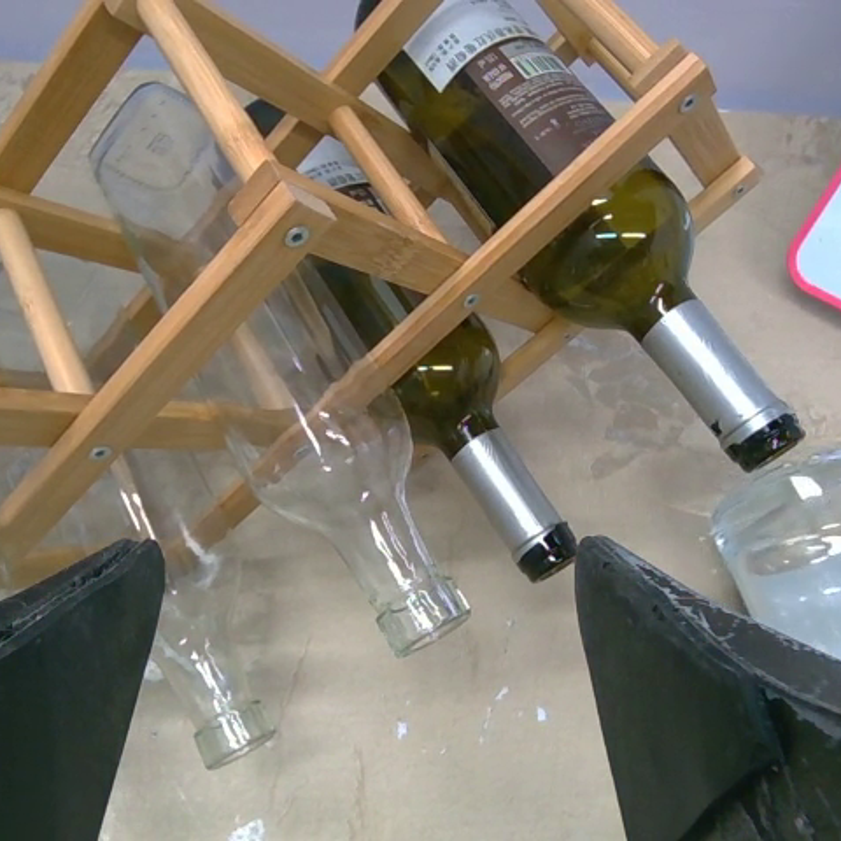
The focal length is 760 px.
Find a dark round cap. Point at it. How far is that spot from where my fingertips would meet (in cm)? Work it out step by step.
Where the fingertips would meet: at (365, 555), depth: about 14.8 cm
Dark round cap: at (545, 559), depth: about 33.0 cm
Ahead = object depth - fingertip depth = 33.0 - 14.8 = 18.2 cm
Right of the fingertips: about 6.9 cm
Down from the fingertips: about 3.3 cm
Straight-line distance = sqrt(ahead^2 + right^2 + down^2) = sqrt(18.2^2 + 6.9^2 + 3.3^2) = 19.7 cm
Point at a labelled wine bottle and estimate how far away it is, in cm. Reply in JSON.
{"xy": [447, 386], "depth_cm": 35.0}
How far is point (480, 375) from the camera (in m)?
0.36
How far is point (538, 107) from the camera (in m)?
0.32
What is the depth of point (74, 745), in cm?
10.7
